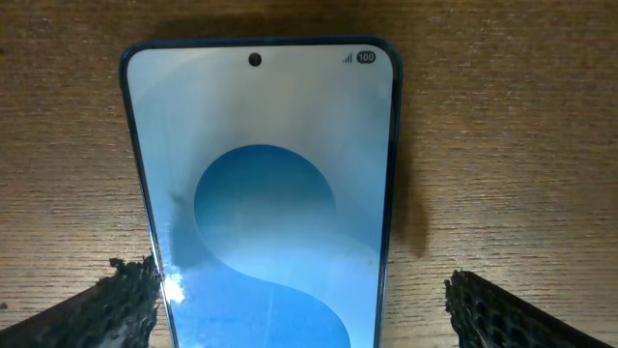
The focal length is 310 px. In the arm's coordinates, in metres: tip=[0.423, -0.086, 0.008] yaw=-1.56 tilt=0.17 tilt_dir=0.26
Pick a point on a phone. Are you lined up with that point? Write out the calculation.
Phone: pixel (263, 115)
Spot straight below the gripper: (307, 272)
Offset right in the image ≈ -0.012 m
Offset up in the image ≈ 0.050 m
Image right, in the arm's axes = (cos(yaw), sin(yaw)) = (cos(-1.56), sin(-1.56)) = (0.011, -1.000)
Image up, in the arm's axes = (-sin(yaw), cos(yaw)) = (1.000, 0.011)
Move = offset right · image right + offset up · image up = -0.012 · (0.011, -1.000) + 0.050 · (1.000, 0.011) = (0.050, 0.013) m
Target = tip + move = (0.423, -0.086) + (0.050, 0.013) = (0.473, -0.073) m
Distance to move = √(0.050² + 0.013²) = 0.052 m
Lined up (within 0.02 m)? 0.052 ≥ 0.02, so no
